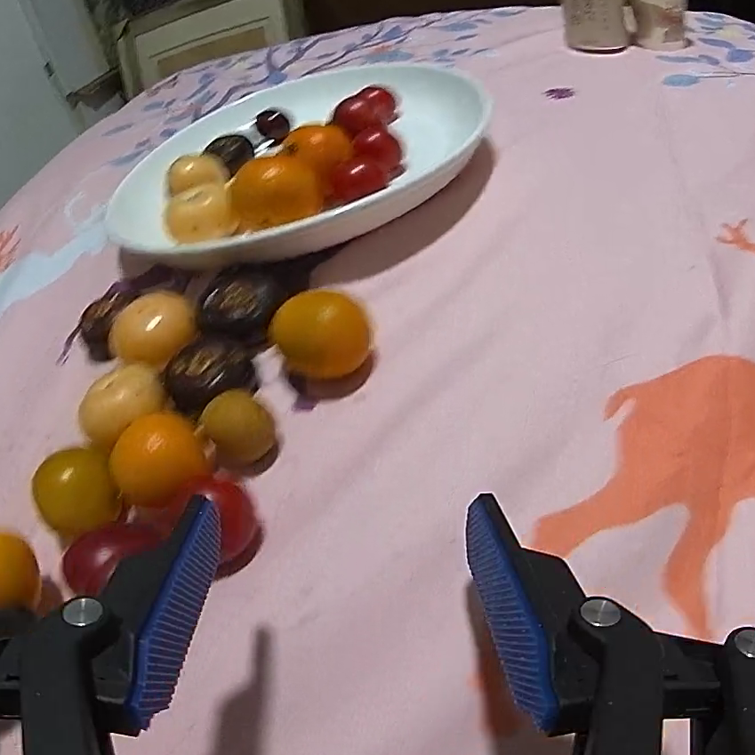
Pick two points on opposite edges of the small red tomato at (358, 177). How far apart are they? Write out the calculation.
True size: about 2.8 cm
Opposite edges: (331, 188), (382, 168)
Apparent size = sqrt((382 - 331)^2 + (188 - 168)^2) = 55 px
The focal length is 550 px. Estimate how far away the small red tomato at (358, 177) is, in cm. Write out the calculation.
Depth = focal length * true size / apparent size = 550 * 2.8 / 55 = 28.0 cm
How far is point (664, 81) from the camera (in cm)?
35.0
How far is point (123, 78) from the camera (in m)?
1.49
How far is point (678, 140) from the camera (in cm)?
28.1
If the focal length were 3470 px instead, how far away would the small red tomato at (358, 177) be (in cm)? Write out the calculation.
Depth = focal length * true size / apparent size = 3470 * 2.8 / 55 = 176.7 cm
